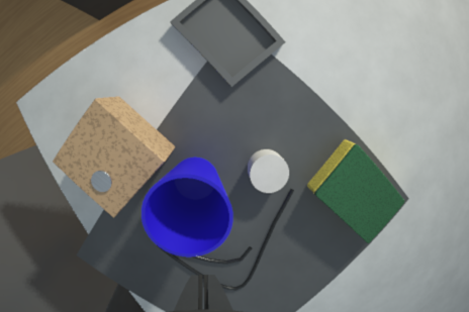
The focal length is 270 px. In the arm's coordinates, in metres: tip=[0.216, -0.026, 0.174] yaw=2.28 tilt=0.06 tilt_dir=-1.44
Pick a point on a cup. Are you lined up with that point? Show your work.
Cup: pixel (188, 210)
Where the gripper would land: (210, 169)
Offset right in the image ≈ -0.023 m
Offset up in the image ≈ -0.042 m
Image right, in the arm's axes = (cos(yaw), sin(yaw)) = (cos(2.28), sin(2.28)) = (-0.651, 0.759)
Image up, in the arm's axes = (-sin(yaw), cos(yaw)) = (-0.759, -0.651)
Move = offset right × image right + offset up × image up = -0.023 × (-0.651, 0.759) + (-0.042) × (-0.759, -0.651) = (0.047, 0.010) m
Goal = tip + move = (0.216, -0.026) + (0.047, 0.010) = (0.263, -0.016) m
Length of the move = √(0.047² + 0.010²) = 0.048 m
Lined up (within 0.02 m)? 0.048 ≥ 0.02, so no
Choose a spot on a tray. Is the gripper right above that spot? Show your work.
Tray: pixel (227, 31)
Where the gripper would land: (210, 169)
Offset right in the image ≈ 0.020 m
Offset up in the image ≈ 0.146 m
Image right, in the arm's axes = (cos(yaw), sin(yaw)) = (cos(2.28), sin(2.28)) = (-0.651, 0.759)
Image up, in the arm's axes = (-sin(yaw), cos(yaw)) = (-0.759, -0.651)
Move = offset right × image right + offset up × image up = 0.020 × (-0.651, 0.759) + 0.146 × (-0.759, -0.651) = (-0.124, -0.080) m
Goal = tip + move = (0.216, -0.026) + (-0.124, -0.080) = (0.092, -0.106) m
Length of the move = √((-0.124)² + (-0.080)²) = 0.148 m
Lined up (within 0.02 m)? 0.148 ≥ 0.02, so no
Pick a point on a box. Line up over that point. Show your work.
Box: pixel (112, 151)
Where the gripper would land: (210, 169)
Offset right in the image ≈ -0.087 m
Offset up in the image ≈ 0.031 m
Image right, in the arm's axes = (cos(yaw), sin(yaw)) = (cos(2.28), sin(2.28)) = (-0.651, 0.759)
Image up, in the arm's axes = (-sin(yaw), cos(yaw)) = (-0.759, -0.651)
Move = offset right × image right + offset up × image up = -0.087 × (-0.651, 0.759) + 0.031 × (-0.759, -0.651) = (0.033, -0.086) m
Goal = tip + move = (0.216, -0.026) + (0.033, -0.086) = (0.249, -0.112) m
Length of the move = √(0.033² + (-0.086)²) = 0.092 m
Lined up already (within 0.02 m)? 0.092 ≥ 0.02, so no
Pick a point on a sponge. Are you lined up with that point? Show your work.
Sponge: pixel (356, 191)
Where the gripper would land: (210, 169)
Offset right in the image ≈ 0.165 m
Offset up in the image ≈ -0.019 m
Image right, in the arm's axes = (cos(yaw), sin(yaw)) = (cos(2.28), sin(2.28)) = (-0.651, 0.759)
Image up, in the arm's axes = (-sin(yaw), cos(yaw)) = (-0.759, -0.651)
Move = offset right × image right + offset up × image up = 0.165 × (-0.651, 0.759) + (-0.019) × (-0.759, -0.651) = (-0.093, 0.138) m
Goal = tip + move = (0.216, -0.026) + (-0.093, 0.138) = (0.123, 0.112) m
Length of the move = √((-0.093)² + 0.138²) = 0.166 m
Lined up (within 0.02 m)? 0.166 ≥ 0.02, so no
